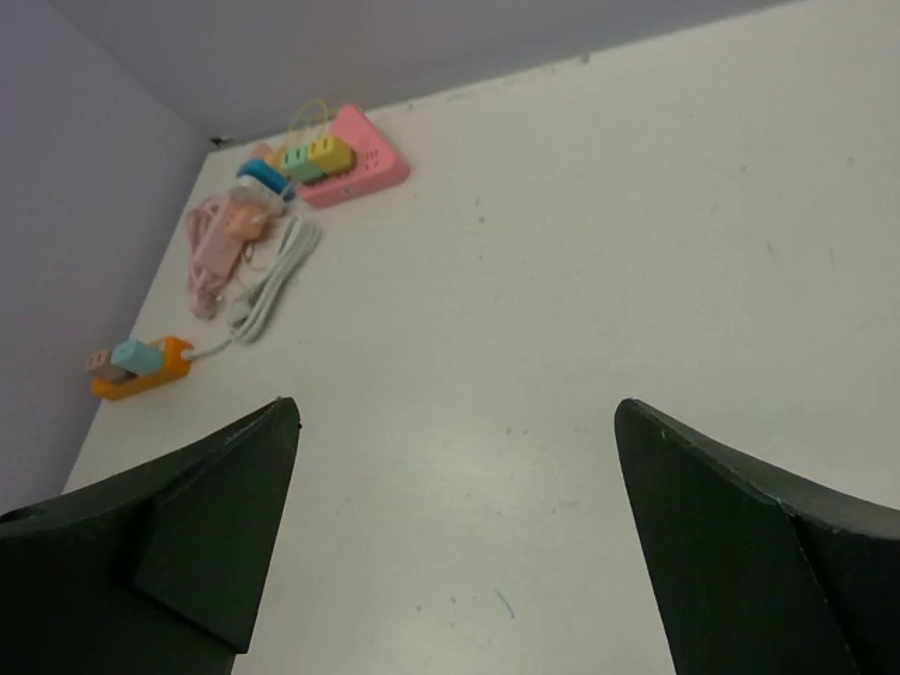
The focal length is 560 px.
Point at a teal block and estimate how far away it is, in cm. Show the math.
Location: (142, 359)
Edges: (114, 347), (160, 367)
Size in the image = sqrt((160 - 114)**2 + (367 - 347)**2) = 50 px
Physical size ~ 5.8 cm
Depth = focal length * physical size / size in the image = 560 * 5.8 / 50 = 65.0 cm
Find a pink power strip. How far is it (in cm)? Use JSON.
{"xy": [380, 169], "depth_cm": 64.4}
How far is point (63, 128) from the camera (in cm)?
76.9
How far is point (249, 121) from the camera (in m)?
0.89
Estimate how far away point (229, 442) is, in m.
0.11
